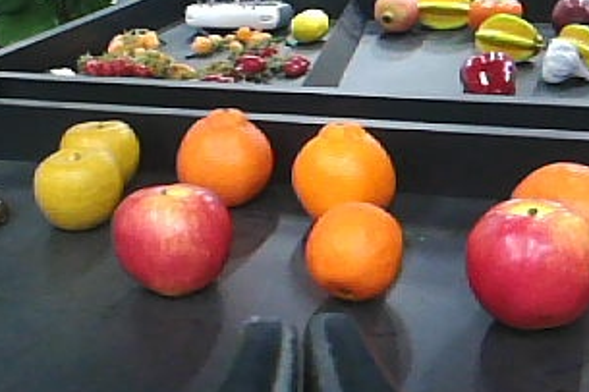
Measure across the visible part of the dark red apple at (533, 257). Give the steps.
Actual span ~ 9.3 cm
Opposite edges: (533, 199), (533, 329)
Span in the image = 329 - 199 = 130 px
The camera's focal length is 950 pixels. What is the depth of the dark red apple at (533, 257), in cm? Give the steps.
Depth = focal length * actual span / span in the image = 950 * 9.3 / 130 = 68.0 cm
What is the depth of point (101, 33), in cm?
156.7
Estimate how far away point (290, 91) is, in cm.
109.3
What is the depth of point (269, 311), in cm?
73.9
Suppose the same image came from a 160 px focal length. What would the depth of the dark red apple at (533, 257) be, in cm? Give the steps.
Depth = focal length * actual span / span in the image = 160 * 9.3 / 130 = 11.4 cm
